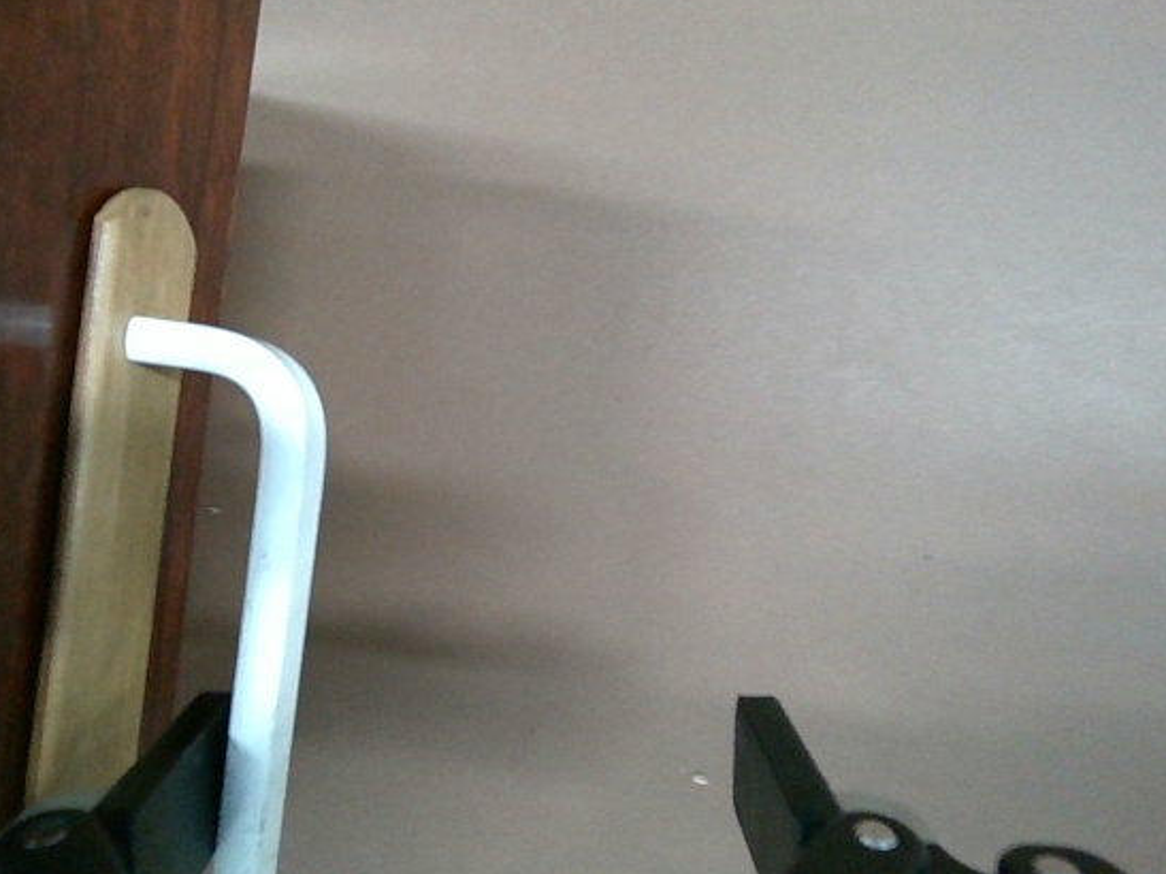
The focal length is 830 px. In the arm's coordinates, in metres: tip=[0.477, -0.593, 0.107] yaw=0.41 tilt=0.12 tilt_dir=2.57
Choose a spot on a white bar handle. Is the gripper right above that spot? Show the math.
White bar handle: at (278, 386)
Spot straight below the gripper: (537, 616)
Offset right in the image ~ -0.028 m
Offset up in the image ~ 0.069 m
Image right, in the arm's axes = (cos(yaw), sin(yaw)) = (cos(0.41), sin(0.41)) = (0.917, 0.399)
Image up, in the arm's axes = (-sin(yaw), cos(yaw)) = (-0.399, 0.917)
Move = offset right * image right + offset up * image up = -0.028 * (0.917, 0.399) + 0.069 * (-0.399, 0.917) = (-0.053, 0.052) m
Target = tip + move = (0.477, -0.593) + (-0.053, 0.052) = (0.424, -0.541) m
Length of the move = sqrt((-0.053)**2 + 0.052**2) = 0.074 m
Lined up (within 0.02 m)? 0.074 >= 0.02, so no
